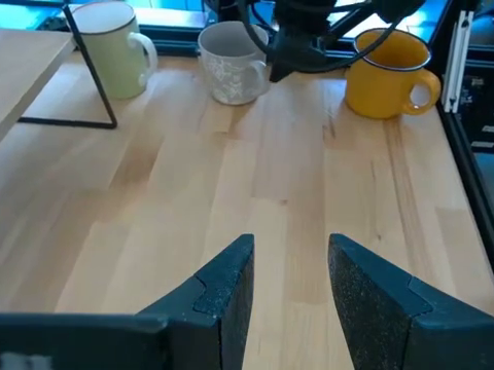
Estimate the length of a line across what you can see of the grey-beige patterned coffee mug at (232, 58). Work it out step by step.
Physical size ≈ 13.0 cm
Endpoints: (222, 22), (245, 103)
Size in pixels = √((245 − 222)² + (103 − 22)²) = 84 px
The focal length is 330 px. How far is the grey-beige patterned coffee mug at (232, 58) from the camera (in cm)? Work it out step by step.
Distance from the camera = focal length × physical size ÷ size in pixels = 330 × 13.0 ÷ 84 = 51.1 cm
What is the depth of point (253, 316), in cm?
34.7
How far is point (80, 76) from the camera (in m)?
0.594
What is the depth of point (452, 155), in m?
0.490
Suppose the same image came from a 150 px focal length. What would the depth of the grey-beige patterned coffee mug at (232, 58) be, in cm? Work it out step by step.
Distance from the camera = focal length × physical size ÷ size in pixels = 150 × 13.0 ÷ 84 = 23.2 cm
